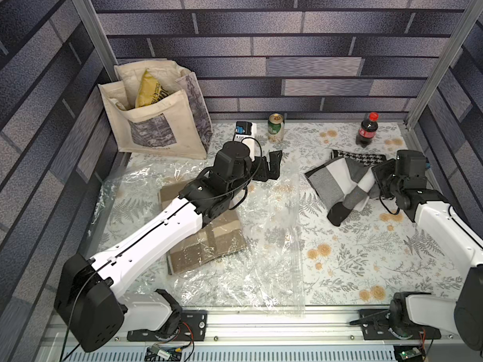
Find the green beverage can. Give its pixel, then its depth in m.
(276, 122), 1.086 m
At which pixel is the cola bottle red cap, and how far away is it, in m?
(368, 129), 1.068 m
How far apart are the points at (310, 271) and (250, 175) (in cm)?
39.9
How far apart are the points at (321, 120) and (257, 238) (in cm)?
61.2
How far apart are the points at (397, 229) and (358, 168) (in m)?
0.228
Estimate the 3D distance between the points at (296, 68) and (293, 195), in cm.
47.5
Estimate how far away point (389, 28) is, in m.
0.965
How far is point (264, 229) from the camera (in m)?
0.926
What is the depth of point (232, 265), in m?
0.825
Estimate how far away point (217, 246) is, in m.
0.846
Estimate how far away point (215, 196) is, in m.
0.555
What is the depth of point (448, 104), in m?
1.031
